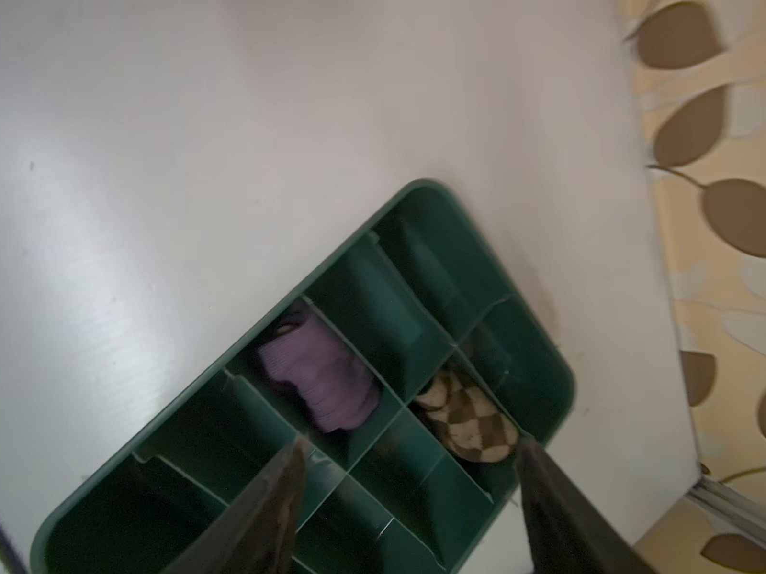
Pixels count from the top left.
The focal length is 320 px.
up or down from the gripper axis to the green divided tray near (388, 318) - down
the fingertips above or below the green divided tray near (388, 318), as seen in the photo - below
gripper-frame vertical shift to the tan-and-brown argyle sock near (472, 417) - 13.4 cm down
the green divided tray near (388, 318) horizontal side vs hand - left
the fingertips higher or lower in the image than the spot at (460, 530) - higher
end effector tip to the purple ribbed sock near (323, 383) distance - 15.4 cm
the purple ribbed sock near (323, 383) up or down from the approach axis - down
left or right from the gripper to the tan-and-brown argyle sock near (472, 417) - right
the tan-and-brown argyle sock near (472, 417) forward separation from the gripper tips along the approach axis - 13.2 cm
